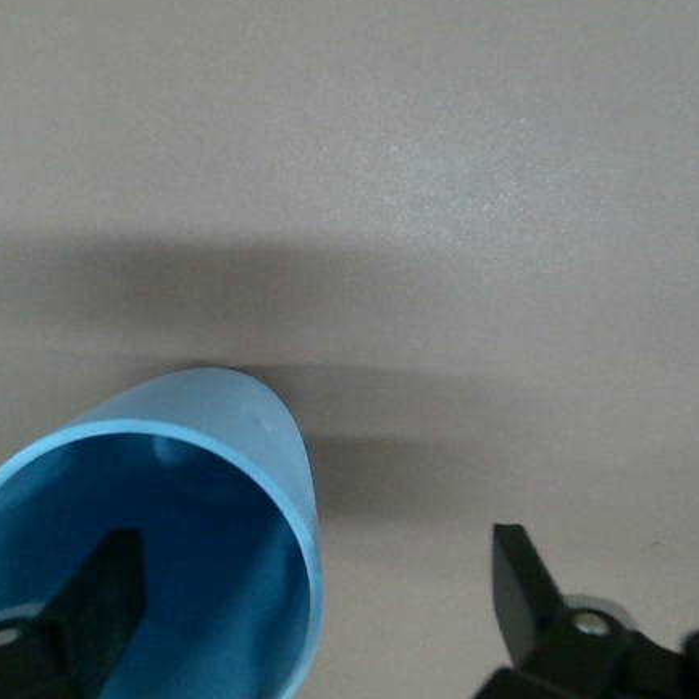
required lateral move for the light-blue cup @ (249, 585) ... Left.
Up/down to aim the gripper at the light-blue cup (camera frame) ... Down.
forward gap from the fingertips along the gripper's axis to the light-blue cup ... 2cm.
